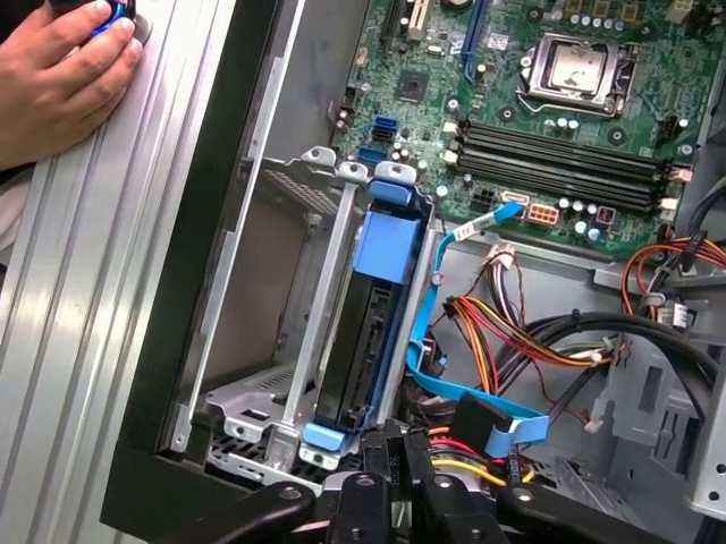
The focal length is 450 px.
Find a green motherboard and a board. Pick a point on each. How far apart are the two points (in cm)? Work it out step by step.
Green motherboard: pixel (571, 113), depth ≈ 31.6 cm
Board: pixel (676, 68), depth ≈ 30.6 cm
Difference in the image plane ≈ 7.4 cm
Depth difference = 31.6 − 30.6 = 1.0 cm
Straight-line distance = √(difference in the image plane² + depth difference²) = √(7.4² + 1.0²) = 7.5 cm
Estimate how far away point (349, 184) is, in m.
0.197
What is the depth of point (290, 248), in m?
0.330
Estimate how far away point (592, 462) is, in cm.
31.3
